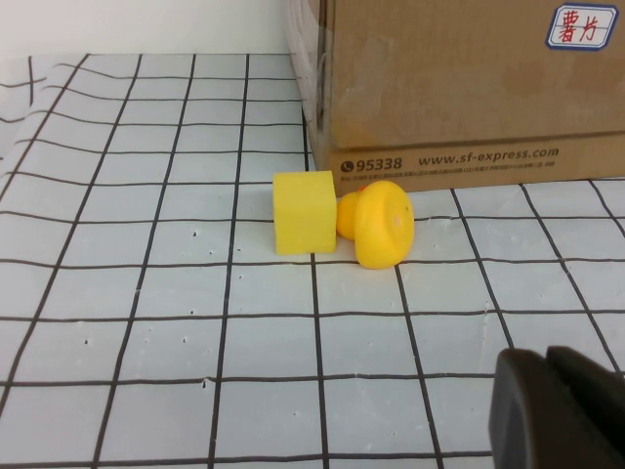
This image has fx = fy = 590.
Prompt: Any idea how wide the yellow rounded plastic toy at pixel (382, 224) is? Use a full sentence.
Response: The yellow rounded plastic toy at pixel (382, 224) measures 4.4 centimeters across.

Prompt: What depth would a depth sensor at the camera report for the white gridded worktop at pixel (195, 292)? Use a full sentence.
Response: The camera sees the white gridded worktop at pixel (195, 292) at a depth of 32.2 centimeters.

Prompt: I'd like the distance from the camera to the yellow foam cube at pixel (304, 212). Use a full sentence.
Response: The yellow foam cube at pixel (304, 212) appears at a camera distance of 32.8 centimeters.

